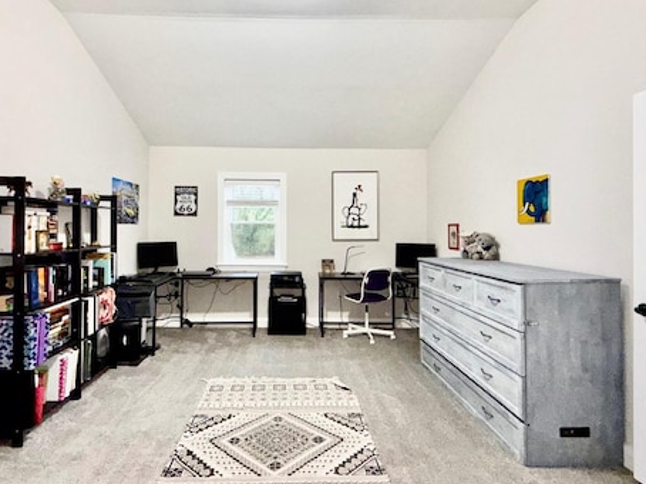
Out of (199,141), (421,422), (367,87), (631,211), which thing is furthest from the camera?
(199,141)

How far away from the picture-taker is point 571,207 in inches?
107

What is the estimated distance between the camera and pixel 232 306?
5176 millimetres

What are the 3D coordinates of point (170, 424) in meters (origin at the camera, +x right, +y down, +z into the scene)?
(-1.04, 1.22, 2.54)

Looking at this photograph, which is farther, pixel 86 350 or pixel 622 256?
pixel 86 350

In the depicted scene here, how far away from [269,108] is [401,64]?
1524mm

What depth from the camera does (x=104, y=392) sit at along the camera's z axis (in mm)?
2996

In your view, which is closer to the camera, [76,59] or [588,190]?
[588,190]

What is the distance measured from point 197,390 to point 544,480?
7.77 ft

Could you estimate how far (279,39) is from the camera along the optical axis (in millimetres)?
3369

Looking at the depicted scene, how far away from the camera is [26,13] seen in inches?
96.4

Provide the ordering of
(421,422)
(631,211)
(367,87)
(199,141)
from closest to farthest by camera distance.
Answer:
(631,211) < (421,422) < (367,87) < (199,141)

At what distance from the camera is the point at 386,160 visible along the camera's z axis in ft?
17.6

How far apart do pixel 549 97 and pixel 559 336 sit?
170cm

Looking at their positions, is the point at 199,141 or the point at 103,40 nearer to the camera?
the point at 103,40

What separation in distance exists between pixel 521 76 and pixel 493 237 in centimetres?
140

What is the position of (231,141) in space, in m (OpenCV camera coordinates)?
(-1.25, -1.35, 4.95)

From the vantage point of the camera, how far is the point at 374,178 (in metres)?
5.33

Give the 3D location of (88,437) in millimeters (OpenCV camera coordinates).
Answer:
(-1486, 1228, 2343)

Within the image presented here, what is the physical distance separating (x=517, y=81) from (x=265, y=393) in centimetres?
330

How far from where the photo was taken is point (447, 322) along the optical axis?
332 centimetres

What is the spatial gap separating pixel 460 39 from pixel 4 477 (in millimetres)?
4494

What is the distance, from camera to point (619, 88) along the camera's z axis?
232 centimetres
